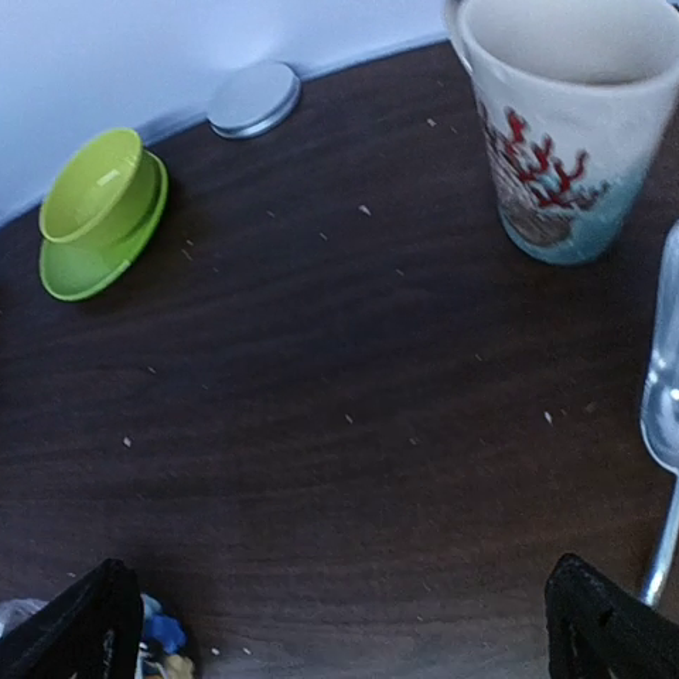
To push the pale mug at (575, 128) away from the round silver lid at (253, 99), should I put my hand on the left or right side of the pale mug at (575, 128), as seen from the camera? left
To wedge a folded napkin into the gap between the round silver lid at (253, 99) and the pale mug at (575, 128), which side of the pale mug at (575, 128) should it go against, from the camera's view: left or right? left
